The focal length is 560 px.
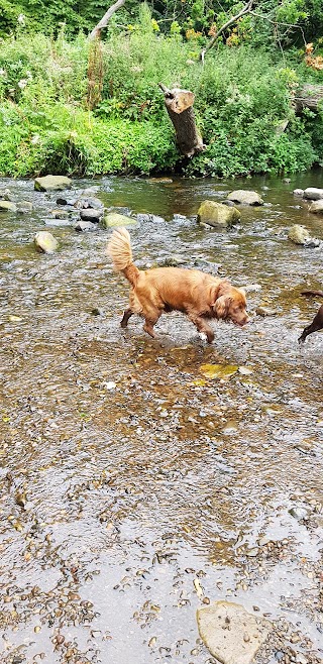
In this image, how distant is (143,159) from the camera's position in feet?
52.5

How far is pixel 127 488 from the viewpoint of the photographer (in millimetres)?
3652

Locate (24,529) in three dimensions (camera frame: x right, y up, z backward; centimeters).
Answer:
(-81, -117, -328)

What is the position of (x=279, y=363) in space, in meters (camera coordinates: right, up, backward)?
(1.15, -0.31, -5.44)

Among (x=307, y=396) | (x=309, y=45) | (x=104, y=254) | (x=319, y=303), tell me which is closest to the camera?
(x=307, y=396)

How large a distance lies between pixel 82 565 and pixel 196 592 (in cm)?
64

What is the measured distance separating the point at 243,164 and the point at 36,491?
15.7 m

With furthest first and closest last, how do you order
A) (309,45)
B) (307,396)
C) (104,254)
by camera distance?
(309,45) → (104,254) → (307,396)

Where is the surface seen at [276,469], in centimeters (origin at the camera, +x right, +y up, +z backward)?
(79, -95, -385)

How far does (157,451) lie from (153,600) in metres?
1.30

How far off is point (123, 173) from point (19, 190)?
3632 millimetres

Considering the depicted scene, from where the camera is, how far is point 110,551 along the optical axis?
3166 mm

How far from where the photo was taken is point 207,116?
1761 cm

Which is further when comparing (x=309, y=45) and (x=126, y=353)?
(x=309, y=45)

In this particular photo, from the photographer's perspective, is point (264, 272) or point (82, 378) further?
point (264, 272)

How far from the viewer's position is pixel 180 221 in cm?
1127

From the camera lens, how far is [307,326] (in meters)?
6.02

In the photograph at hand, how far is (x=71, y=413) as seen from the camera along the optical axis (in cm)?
452

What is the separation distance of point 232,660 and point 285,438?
1.91 metres

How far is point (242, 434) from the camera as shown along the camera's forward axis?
14.0 ft

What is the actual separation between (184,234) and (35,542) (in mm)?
7791

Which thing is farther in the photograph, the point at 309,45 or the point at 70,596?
the point at 309,45

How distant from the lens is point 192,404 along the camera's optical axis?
4699mm
